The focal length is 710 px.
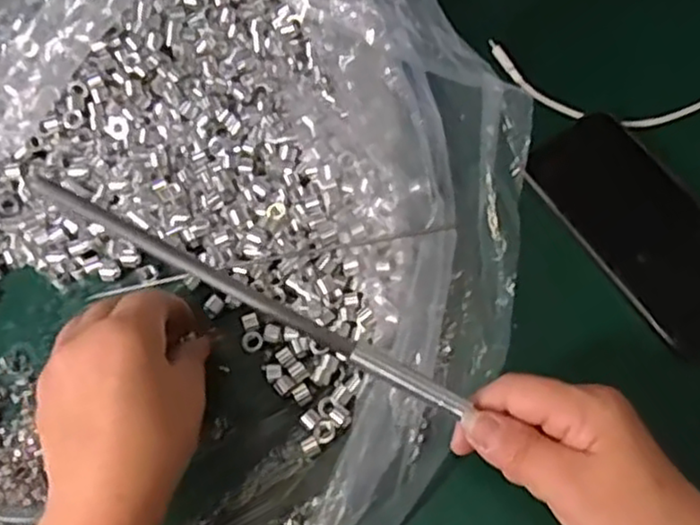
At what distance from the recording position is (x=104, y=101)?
0.466 meters

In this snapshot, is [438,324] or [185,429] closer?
[185,429]

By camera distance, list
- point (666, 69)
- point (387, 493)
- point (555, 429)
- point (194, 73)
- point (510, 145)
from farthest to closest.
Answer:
point (666, 69)
point (194, 73)
point (510, 145)
point (387, 493)
point (555, 429)

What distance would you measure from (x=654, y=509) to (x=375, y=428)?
5.72 inches

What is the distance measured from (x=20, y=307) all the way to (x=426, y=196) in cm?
25.6

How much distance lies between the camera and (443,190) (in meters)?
0.425

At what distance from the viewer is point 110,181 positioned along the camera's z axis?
17.85 inches

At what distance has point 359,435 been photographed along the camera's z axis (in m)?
0.384

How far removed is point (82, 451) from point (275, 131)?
22.7cm

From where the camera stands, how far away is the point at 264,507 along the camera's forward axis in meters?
0.387

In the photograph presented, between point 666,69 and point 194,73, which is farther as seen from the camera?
point 666,69

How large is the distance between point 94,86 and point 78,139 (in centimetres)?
3.5

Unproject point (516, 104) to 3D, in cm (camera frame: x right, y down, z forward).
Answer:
(9.9, -9.4, 41.9)

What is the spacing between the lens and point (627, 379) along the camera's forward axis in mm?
428

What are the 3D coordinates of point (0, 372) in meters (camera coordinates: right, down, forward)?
(-0.203, 0.064, 0.428)

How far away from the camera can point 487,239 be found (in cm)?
41.4

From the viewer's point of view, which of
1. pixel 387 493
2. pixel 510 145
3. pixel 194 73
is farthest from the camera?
pixel 194 73

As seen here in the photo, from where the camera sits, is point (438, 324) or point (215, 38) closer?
point (438, 324)

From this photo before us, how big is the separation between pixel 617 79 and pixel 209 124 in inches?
15.15

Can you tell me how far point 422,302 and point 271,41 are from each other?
7.73 inches

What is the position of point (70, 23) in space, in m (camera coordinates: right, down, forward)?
(-0.180, -0.154, 0.470)

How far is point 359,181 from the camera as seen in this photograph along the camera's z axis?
441mm

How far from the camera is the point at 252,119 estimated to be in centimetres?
45.9
